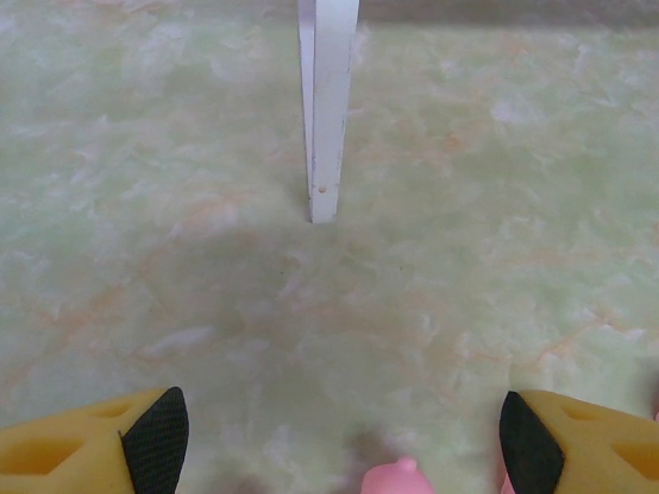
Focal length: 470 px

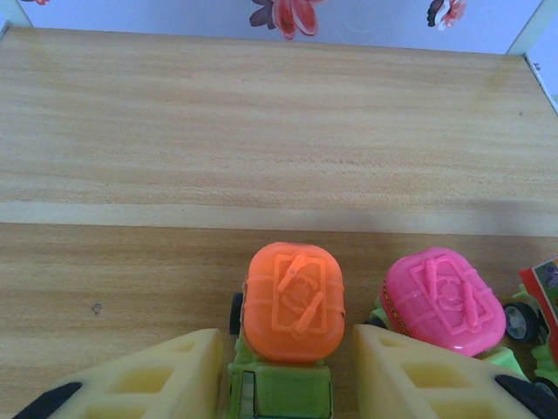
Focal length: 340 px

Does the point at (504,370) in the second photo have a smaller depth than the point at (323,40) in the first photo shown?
Yep
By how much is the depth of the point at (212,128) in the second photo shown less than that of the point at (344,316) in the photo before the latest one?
2.5 inches
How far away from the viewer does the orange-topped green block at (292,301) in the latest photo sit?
~3.2 inches
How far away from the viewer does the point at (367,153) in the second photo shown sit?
~6.0 inches
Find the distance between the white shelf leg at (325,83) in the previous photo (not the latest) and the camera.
~5.8 inches
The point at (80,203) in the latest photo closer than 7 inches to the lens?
Yep
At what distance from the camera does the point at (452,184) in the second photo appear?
~5.8 inches
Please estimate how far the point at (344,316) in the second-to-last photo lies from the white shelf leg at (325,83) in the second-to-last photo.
~4.3 inches
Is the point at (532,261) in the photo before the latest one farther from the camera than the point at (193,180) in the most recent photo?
Yep
